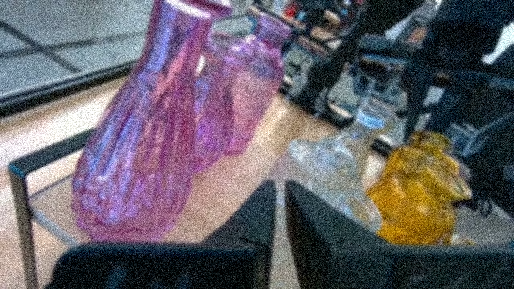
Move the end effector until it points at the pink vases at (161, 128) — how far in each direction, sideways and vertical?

2.3 in left; 0.8 in up.

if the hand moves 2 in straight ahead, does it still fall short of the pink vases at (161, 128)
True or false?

False.

